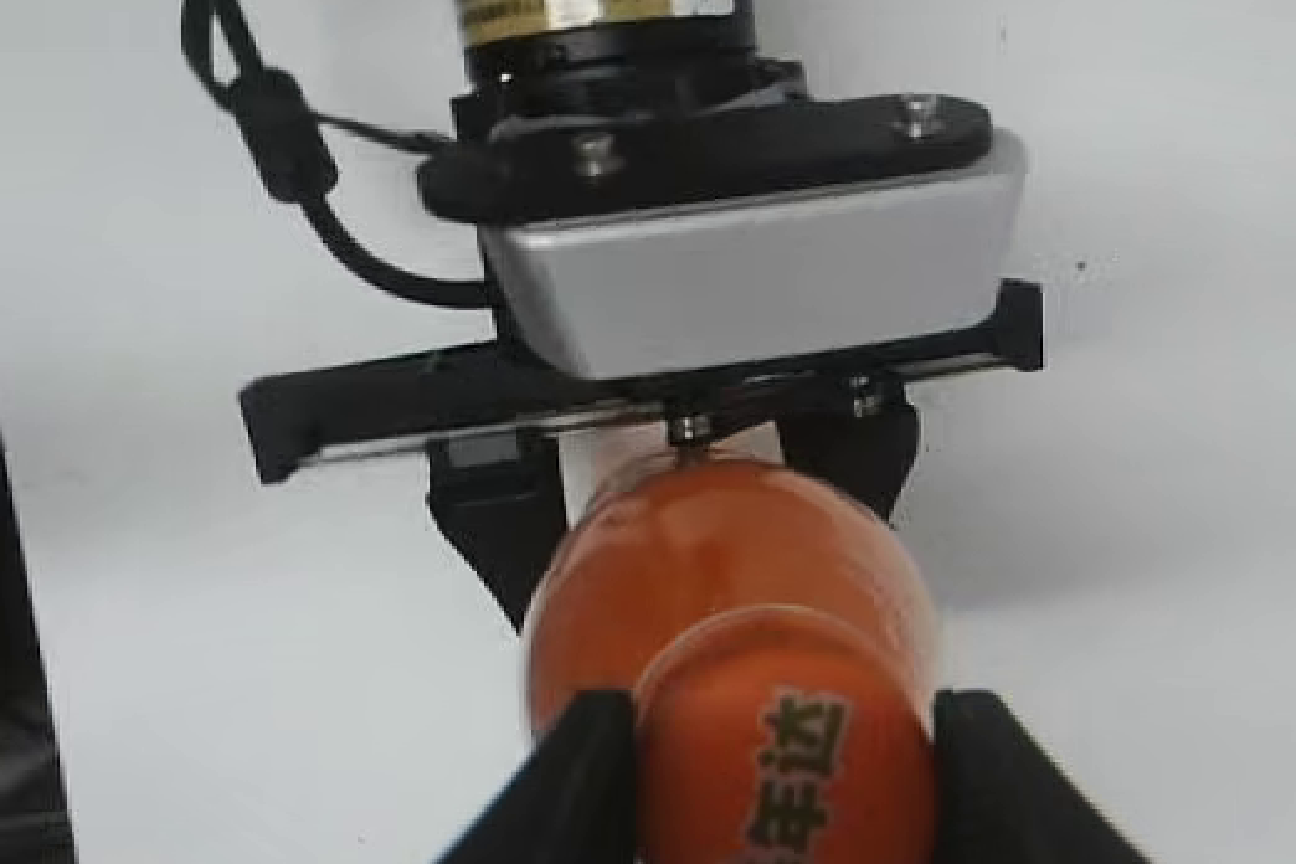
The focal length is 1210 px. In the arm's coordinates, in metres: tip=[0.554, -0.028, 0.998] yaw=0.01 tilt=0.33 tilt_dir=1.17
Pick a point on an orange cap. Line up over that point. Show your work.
Orange cap: at (788, 813)
Spot straight below the gripper: (788, 782)
Offset right in the image ~ -0.002 m
Offset up in the image ~ 0.003 m
Image right, in the arm's axes = (cos(yaw), sin(yaw)) = (cos(0.01), sin(0.01)) = (1.000, 0.010)
Image up, in the arm's axes = (-sin(yaw), cos(yaw)) = (-0.010, 1.000)
Move = offset right * image right + offset up * image up = -0.002 * (1.000, 0.010) + 0.003 * (-0.010, 1.000) = (-0.002, 0.003) m
Target = tip + move = (0.554, -0.028) + (-0.002, 0.003) = (0.552, -0.025) m
Distance to move = sqrt((-0.002)**2 + 0.003**2) = 0.004 m
Lined up before the move (within 0.02 m)? 0.004 < 0.02, so yes
